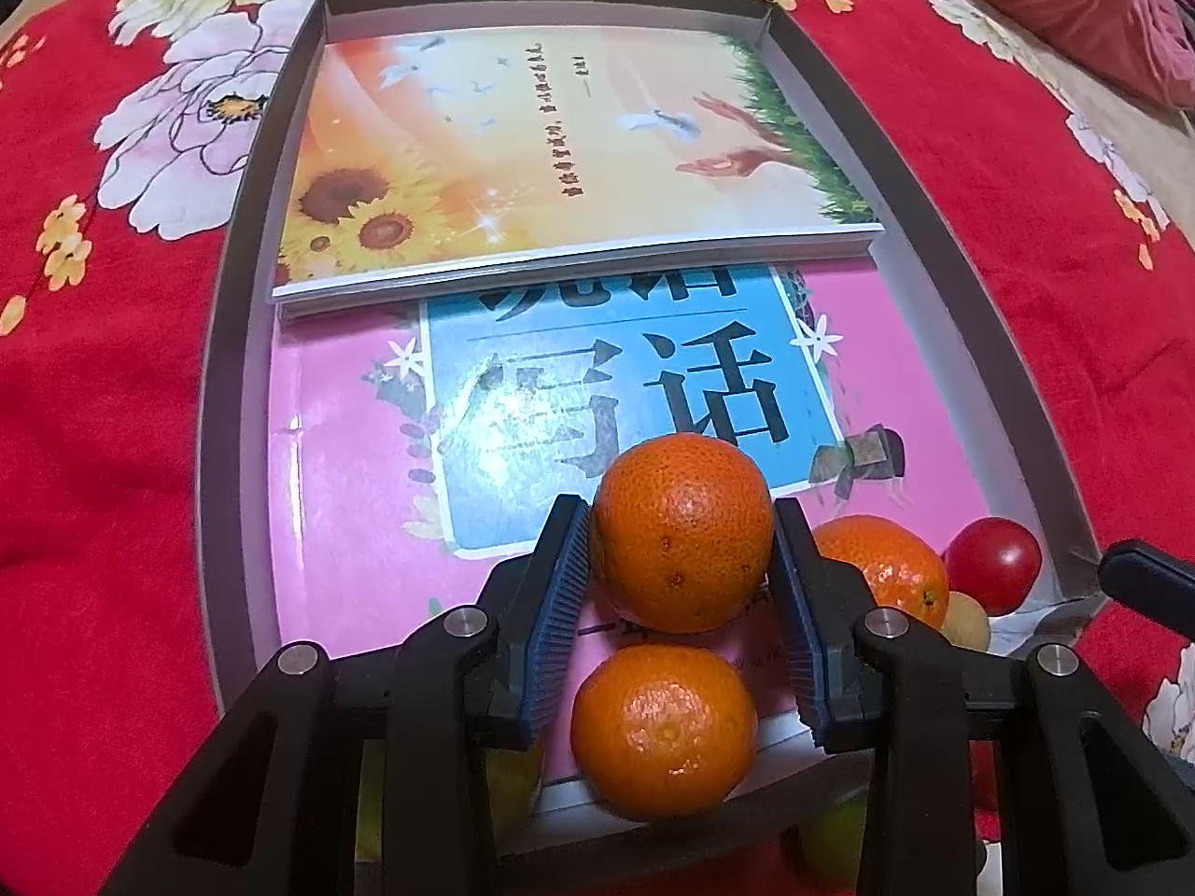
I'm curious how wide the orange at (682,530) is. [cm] About 3.5 cm.
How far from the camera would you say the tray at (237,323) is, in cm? 11.7 cm.
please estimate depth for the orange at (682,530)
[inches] 3.8 in or so.
